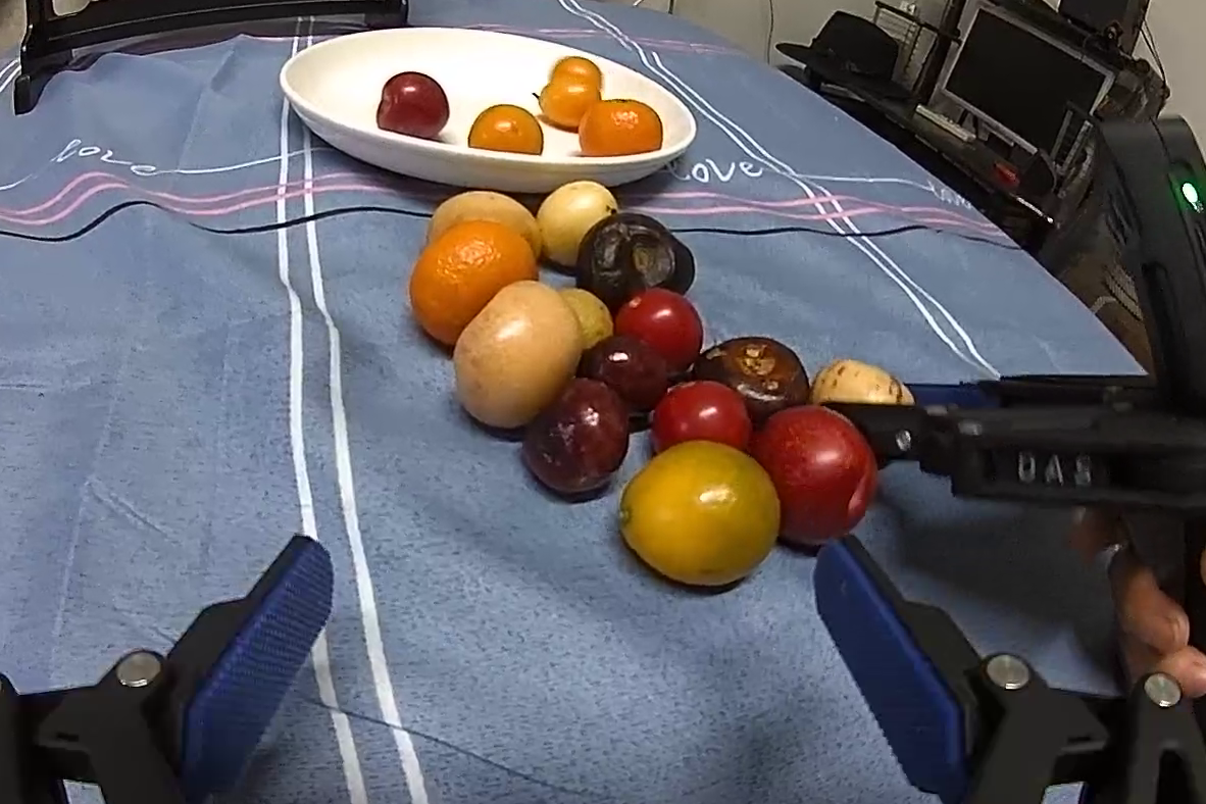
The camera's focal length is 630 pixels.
Q1. Does the white plate located at x=330, y=82 come before or after the image centre in a right-to-left scan?
A: after
B: before
A1. A

Q2. Along the camera's left-right direction, which way would the yellow fruit located at x=704, y=510 have to move to get closer to the computer monitor located at x=1021, y=82: right or left?
A: left
B: right
A2. B

Q3. If this photo were printed and then turned round through a full circle, which side would the white plate located at x=330, y=82 be on, left or right?
A: left
B: right
A3. A

Q4. If this photo were cut into a left photo and a right photo, which one, right or left, would the computer monitor located at x=1021, y=82 mostly be missing from?
A: right
B: left
A4. B

